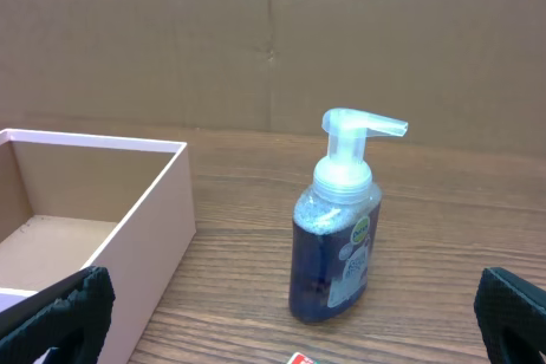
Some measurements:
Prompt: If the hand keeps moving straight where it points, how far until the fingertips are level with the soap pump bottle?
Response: 146 millimeters.

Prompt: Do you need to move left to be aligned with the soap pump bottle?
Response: No.

